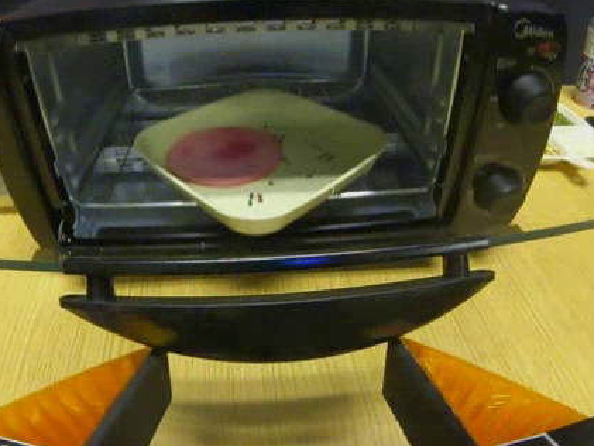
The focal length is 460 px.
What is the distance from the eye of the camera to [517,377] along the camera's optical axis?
0.720 feet

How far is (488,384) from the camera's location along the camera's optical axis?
116mm

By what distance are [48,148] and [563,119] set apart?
0.503m

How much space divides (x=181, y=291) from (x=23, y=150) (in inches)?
5.36

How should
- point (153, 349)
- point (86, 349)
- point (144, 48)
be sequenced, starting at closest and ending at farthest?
point (153, 349) → point (86, 349) → point (144, 48)

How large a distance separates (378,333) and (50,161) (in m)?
0.208

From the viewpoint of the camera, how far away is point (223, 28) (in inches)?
7.25

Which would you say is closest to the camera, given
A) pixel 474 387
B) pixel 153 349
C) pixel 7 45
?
pixel 474 387

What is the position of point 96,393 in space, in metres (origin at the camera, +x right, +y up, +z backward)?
(-0.056, -0.058, -0.113)

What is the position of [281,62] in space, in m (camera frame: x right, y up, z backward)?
(-0.014, 0.173, -0.406)

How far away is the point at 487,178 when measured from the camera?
25.5 centimetres

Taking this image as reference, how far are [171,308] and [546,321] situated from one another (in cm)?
23.5

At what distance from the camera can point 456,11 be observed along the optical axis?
0.190 meters

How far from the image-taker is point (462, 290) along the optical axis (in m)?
0.127

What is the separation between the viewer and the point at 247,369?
23.2 cm

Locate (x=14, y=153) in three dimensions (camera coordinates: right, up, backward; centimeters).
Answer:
(-15.5, 3.9, -21.0)

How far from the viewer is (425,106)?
0.268 meters

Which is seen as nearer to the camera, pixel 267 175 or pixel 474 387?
pixel 474 387

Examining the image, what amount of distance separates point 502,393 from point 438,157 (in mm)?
184

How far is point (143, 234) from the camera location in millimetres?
266

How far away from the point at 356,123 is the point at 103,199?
0.608ft

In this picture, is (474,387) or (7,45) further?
(7,45)
